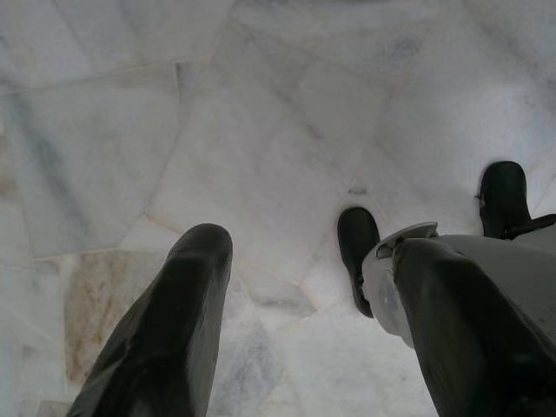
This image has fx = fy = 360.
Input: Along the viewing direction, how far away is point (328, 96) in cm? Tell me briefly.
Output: About 62.0 cm from the camera.
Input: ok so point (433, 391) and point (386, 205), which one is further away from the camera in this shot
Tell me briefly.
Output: point (386, 205)
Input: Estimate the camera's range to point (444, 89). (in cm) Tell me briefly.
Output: The depth is 60.3 cm.
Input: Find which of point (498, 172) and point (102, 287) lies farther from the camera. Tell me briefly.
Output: It's point (102, 287).
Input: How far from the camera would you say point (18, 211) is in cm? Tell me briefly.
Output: I'd say 68.6 cm.
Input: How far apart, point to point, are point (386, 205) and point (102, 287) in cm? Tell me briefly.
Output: Straight line: 56.1 cm.
